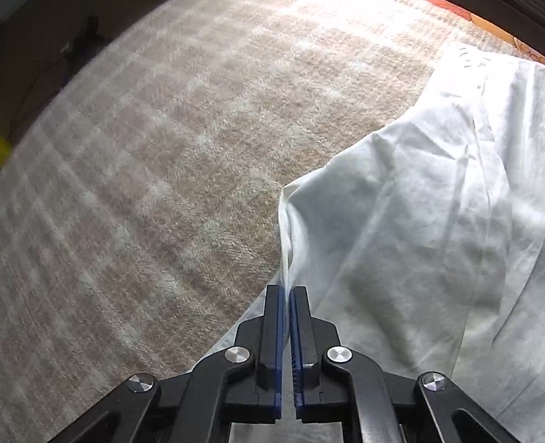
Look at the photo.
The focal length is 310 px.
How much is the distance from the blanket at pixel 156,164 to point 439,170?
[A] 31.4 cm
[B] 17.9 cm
[B] 17.9 cm
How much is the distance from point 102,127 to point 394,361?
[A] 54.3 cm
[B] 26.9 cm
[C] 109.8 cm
[B] 26.9 cm
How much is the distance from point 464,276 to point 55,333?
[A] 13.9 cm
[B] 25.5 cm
[B] 25.5 cm
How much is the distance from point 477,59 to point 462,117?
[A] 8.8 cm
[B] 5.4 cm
[A] 8.8 cm
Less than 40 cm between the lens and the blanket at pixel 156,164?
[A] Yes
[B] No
[A] Yes
